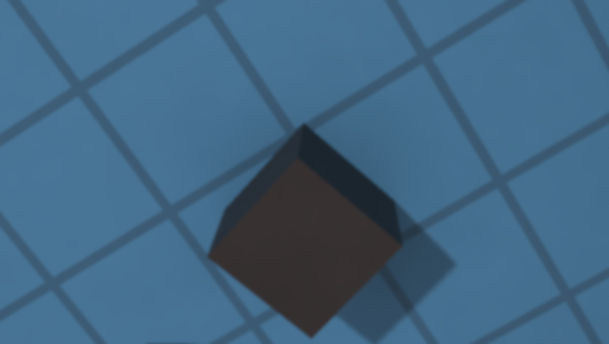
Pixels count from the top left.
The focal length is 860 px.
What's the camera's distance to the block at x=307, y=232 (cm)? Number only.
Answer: 25
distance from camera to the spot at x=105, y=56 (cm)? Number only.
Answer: 28
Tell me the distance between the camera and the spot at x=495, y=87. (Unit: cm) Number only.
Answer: 28
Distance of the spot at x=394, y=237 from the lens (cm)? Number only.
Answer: 25
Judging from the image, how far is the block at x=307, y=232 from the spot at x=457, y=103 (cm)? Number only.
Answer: 7
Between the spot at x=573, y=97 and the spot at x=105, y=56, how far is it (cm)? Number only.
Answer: 15
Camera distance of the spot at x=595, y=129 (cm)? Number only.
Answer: 28
